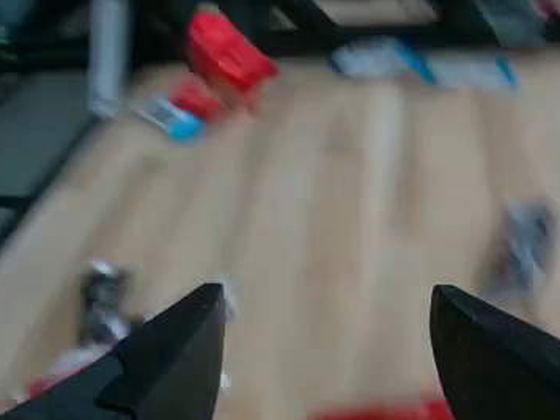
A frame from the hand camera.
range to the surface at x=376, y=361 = 281mm
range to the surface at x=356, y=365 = 280mm
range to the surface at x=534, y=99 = 462mm
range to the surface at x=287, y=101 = 521mm
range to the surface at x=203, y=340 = 85mm
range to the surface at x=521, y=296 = 300mm
